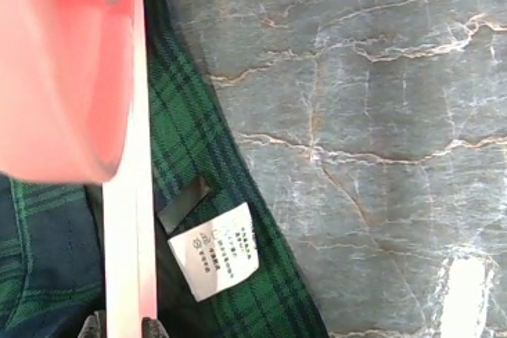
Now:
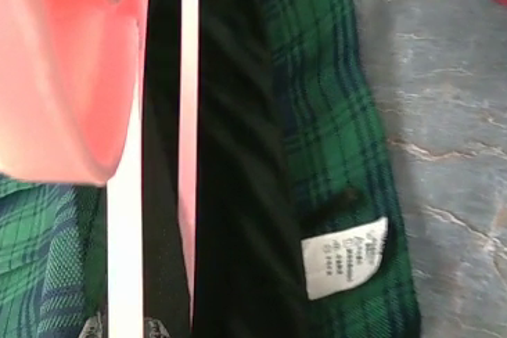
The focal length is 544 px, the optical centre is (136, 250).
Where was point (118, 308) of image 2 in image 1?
moved
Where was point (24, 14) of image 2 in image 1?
moved
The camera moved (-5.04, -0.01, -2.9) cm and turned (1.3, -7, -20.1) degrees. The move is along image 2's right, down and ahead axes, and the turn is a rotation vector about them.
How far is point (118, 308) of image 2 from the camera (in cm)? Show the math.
Match in image 1: it moved, so can't triangulate
Depth: about 10.9 cm
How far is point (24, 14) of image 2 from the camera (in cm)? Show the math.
Match in image 1: it moved, so can't triangulate
Depth: about 4.9 cm
